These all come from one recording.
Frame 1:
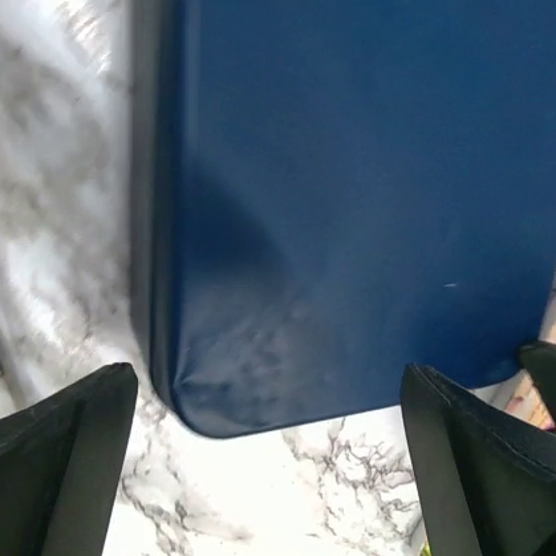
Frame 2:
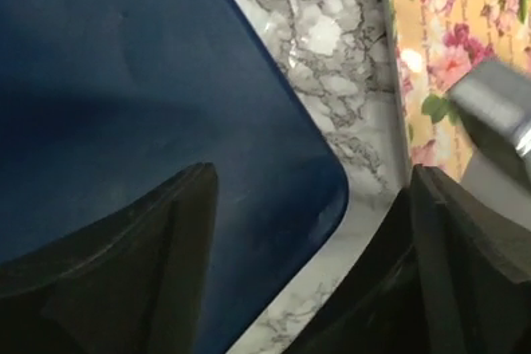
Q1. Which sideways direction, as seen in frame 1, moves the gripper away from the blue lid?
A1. left

